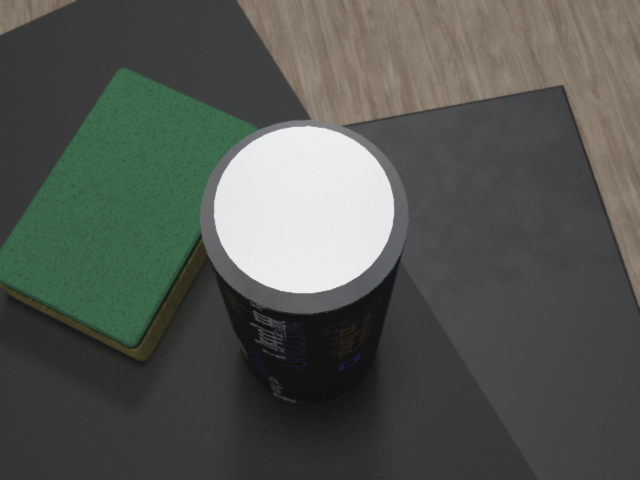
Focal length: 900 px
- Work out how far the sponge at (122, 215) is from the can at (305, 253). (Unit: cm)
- about 13.9 centimeters
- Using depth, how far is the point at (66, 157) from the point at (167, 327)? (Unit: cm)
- about 7.7 centimeters
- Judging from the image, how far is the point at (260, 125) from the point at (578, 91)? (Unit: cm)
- about 96.1 centimeters
